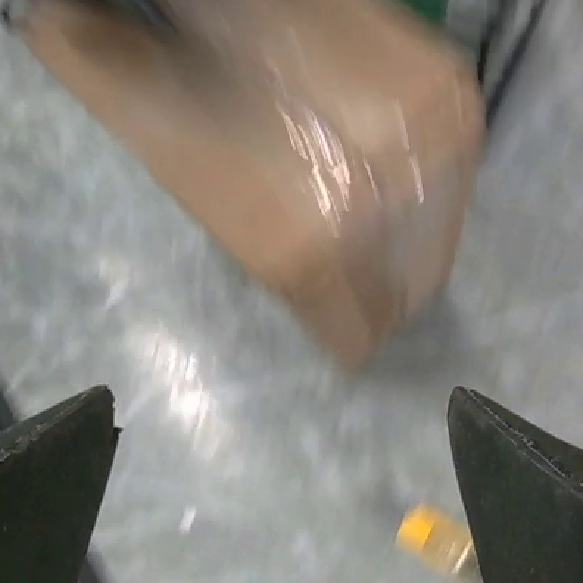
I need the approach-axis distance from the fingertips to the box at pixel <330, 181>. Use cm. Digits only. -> 7.7
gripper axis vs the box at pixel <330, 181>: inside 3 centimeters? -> yes
